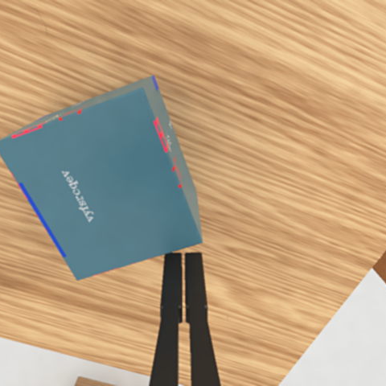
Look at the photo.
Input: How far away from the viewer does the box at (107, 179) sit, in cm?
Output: 11.5 cm.
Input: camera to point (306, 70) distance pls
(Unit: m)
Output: 0.152 m.
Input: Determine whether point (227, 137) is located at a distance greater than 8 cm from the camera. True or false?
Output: True.
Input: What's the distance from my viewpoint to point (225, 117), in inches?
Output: 6.3 in.
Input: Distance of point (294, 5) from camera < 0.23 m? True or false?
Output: True.
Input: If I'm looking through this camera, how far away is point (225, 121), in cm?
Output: 16.0 cm.
